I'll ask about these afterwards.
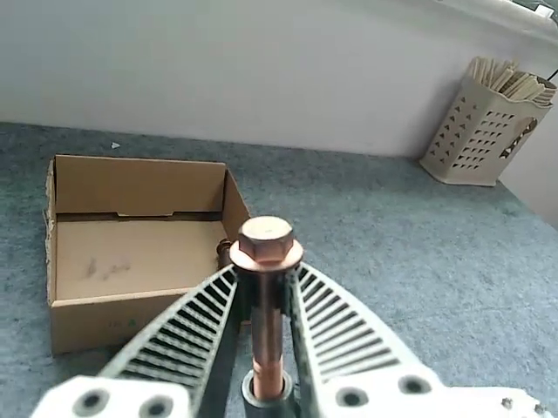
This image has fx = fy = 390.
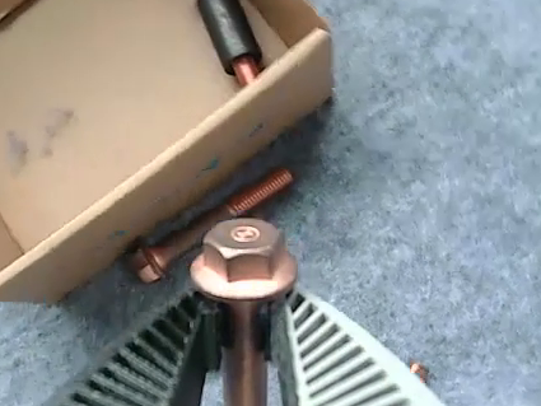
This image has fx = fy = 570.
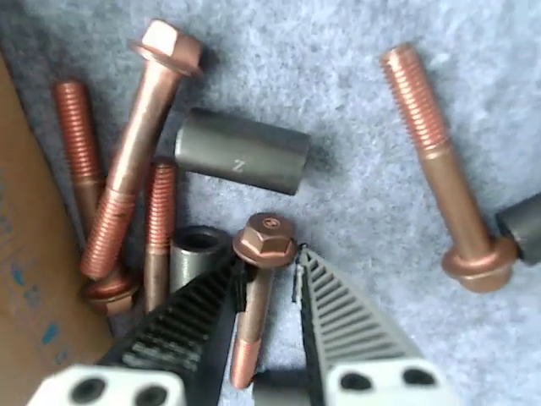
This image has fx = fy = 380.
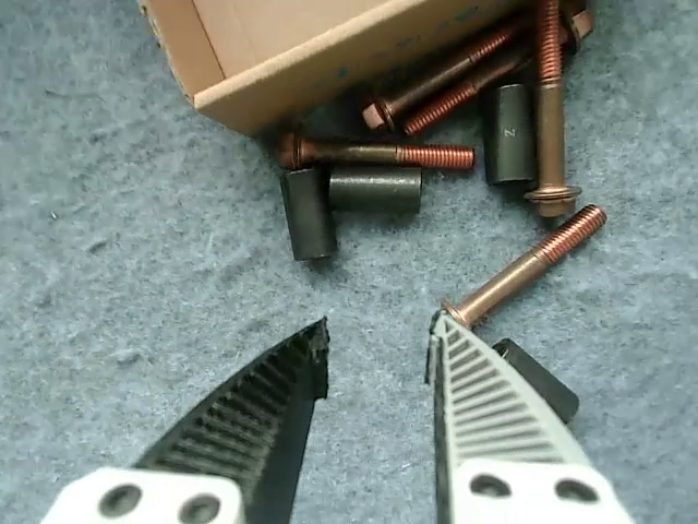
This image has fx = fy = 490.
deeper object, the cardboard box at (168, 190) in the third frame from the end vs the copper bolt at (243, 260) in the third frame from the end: The cardboard box.
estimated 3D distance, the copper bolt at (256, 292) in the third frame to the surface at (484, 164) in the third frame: 0.08 meters.
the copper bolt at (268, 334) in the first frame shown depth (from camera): 0.12 meters.
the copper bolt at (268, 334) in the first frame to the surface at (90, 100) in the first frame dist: 0.42 meters.
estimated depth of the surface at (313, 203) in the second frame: 0.24 meters.
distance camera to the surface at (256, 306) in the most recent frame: 0.21 meters.
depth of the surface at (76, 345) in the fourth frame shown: 0.22 meters.
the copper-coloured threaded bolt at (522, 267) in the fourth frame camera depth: 0.18 meters.
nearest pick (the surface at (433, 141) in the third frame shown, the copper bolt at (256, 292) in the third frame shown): The surface at (433, 141) in the third frame shown.
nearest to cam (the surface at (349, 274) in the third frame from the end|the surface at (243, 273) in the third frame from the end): The surface at (243, 273) in the third frame from the end.
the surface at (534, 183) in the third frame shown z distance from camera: 0.11 meters.
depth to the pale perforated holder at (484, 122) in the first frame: 0.58 meters.
